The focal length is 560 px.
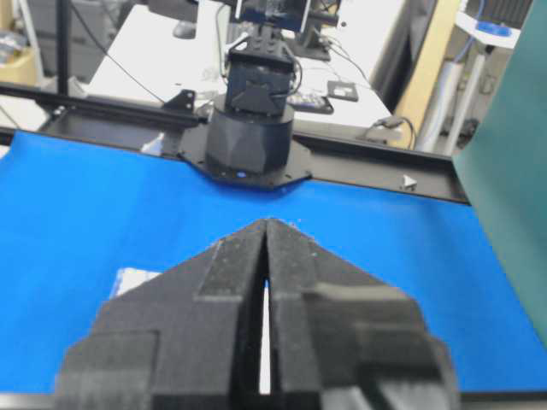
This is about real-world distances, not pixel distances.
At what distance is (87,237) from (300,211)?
0.829 feet

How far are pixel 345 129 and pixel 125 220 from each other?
0.533 meters

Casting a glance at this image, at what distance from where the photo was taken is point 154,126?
87.0cm

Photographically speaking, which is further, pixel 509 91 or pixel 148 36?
pixel 148 36

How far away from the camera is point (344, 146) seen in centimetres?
88.8

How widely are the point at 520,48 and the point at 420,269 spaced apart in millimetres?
259

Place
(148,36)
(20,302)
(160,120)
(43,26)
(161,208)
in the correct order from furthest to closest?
1. (43,26)
2. (148,36)
3. (160,120)
4. (161,208)
5. (20,302)

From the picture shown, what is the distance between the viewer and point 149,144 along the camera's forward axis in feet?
2.612

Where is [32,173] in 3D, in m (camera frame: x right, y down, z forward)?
(-0.283, -0.047, 0.663)

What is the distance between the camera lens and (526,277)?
56.7cm

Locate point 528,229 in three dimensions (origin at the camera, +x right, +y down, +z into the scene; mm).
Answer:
(263, 17, 565)

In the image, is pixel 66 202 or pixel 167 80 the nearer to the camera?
pixel 66 202

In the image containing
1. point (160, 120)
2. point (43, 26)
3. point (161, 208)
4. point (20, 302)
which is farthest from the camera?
point (43, 26)

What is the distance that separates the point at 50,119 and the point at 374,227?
516 mm

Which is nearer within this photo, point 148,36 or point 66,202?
point 66,202

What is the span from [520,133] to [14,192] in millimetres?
554

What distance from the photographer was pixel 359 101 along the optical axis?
3.746 ft

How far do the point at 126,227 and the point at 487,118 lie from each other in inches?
17.31

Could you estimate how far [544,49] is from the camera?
0.544 meters

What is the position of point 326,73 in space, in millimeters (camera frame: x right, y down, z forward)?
(130, -320, 1269)

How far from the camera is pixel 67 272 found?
1.703 ft

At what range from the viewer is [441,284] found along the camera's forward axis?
59.9 cm

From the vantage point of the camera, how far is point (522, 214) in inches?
22.74
